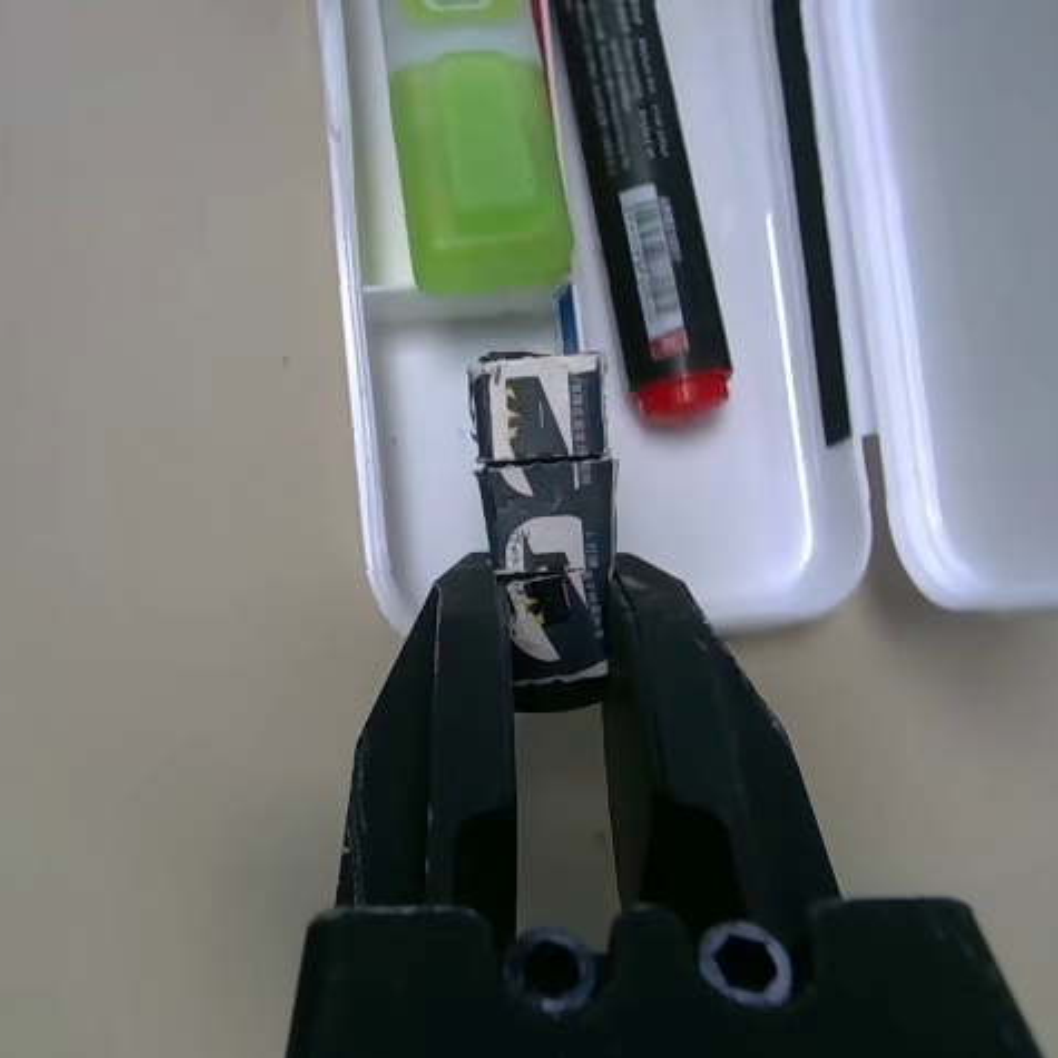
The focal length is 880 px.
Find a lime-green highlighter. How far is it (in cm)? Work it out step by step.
Location: (479, 168)
Edges: (398, 152), (553, 131)
Size in the image = √((553 − 398)² + (152 − 131)²) = 156 px
Actual size ≈ 2.5 cm
Depth = focal length × actual size / size in the image = 880 × 2.5 / 156 = 14.1 cm
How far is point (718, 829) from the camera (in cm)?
7.6
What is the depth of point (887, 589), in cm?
16.6
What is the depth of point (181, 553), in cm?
15.1
